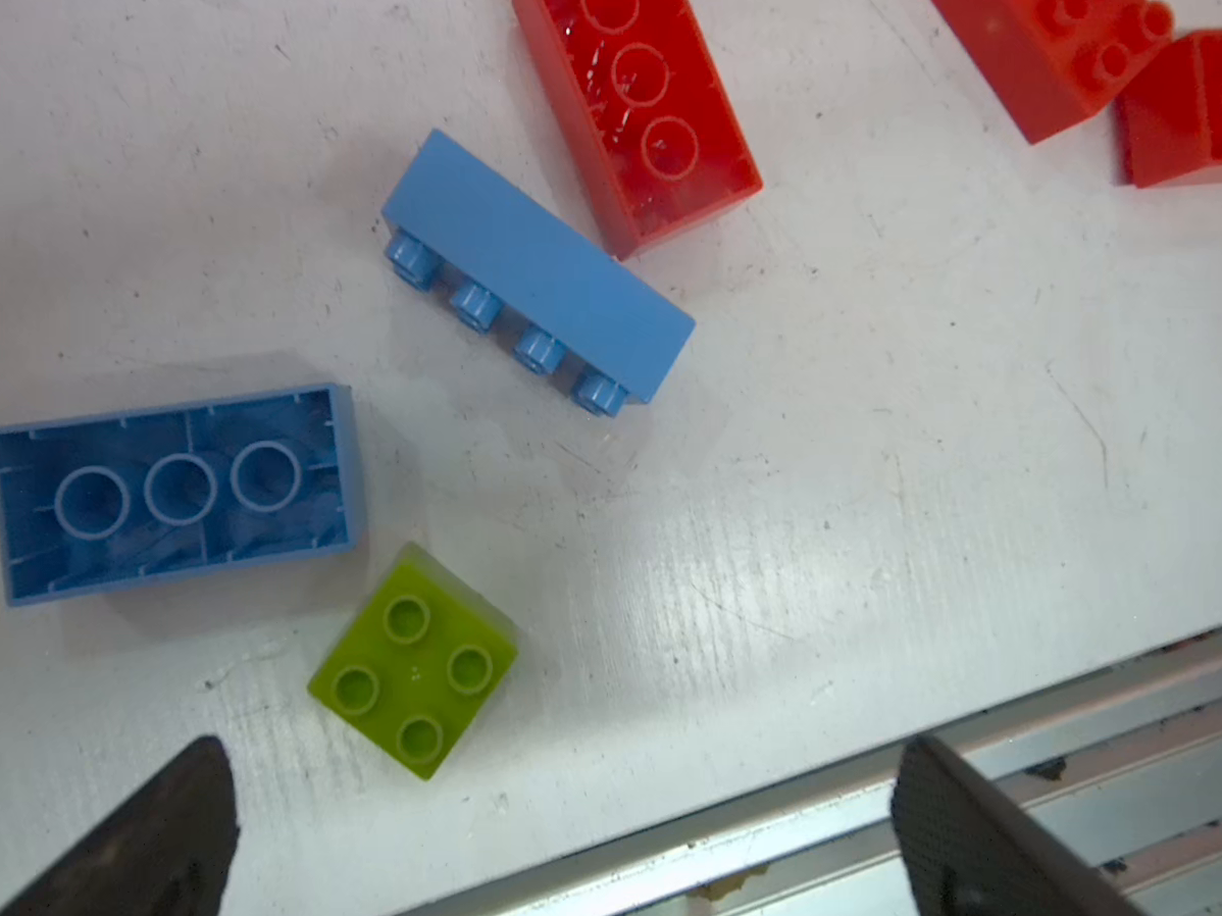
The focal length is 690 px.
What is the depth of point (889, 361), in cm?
17.9
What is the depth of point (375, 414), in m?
0.160
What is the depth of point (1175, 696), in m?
0.189
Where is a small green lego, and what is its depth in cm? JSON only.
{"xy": [416, 665], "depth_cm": 14.2}
